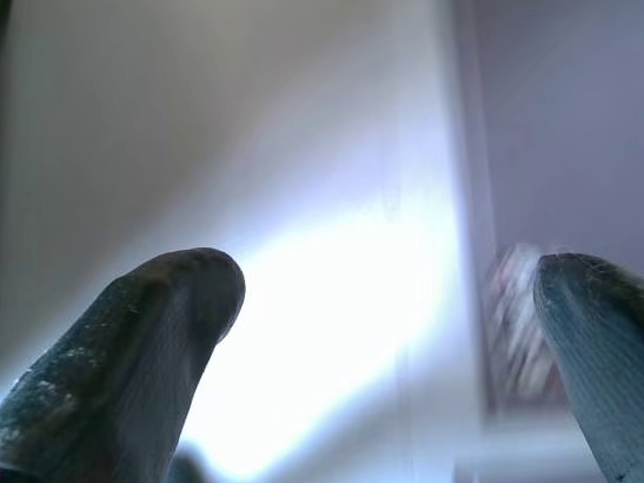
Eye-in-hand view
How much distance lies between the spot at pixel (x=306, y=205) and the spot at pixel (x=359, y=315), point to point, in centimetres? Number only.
20

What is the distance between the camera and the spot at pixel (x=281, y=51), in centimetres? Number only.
84

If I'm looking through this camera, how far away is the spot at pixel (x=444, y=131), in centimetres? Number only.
79

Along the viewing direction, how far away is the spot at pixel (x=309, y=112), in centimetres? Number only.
82

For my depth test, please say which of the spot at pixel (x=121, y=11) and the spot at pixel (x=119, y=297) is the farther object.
spot at pixel (x=121, y=11)

